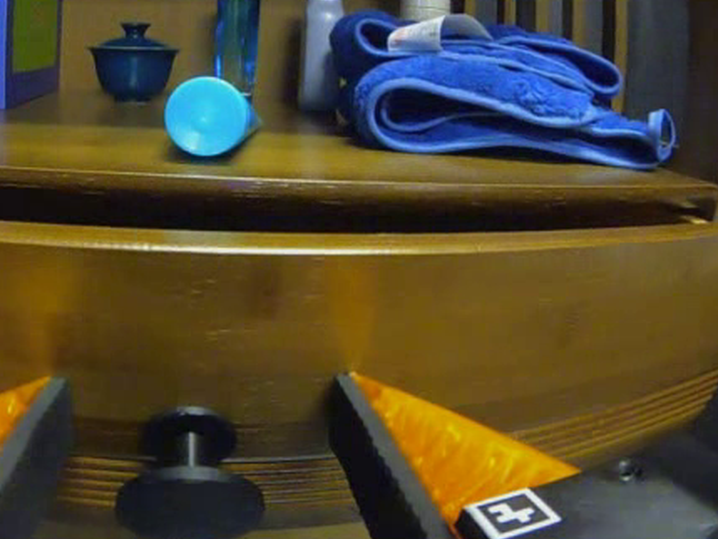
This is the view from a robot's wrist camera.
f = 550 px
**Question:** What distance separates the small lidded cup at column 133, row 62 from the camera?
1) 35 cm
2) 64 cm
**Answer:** 1

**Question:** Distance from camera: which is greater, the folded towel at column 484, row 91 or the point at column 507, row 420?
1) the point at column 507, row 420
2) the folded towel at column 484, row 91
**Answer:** 2

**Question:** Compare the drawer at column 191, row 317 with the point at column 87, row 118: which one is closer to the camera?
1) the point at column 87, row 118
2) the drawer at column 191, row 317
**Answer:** 2

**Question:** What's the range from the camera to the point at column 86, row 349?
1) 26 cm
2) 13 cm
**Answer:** 2

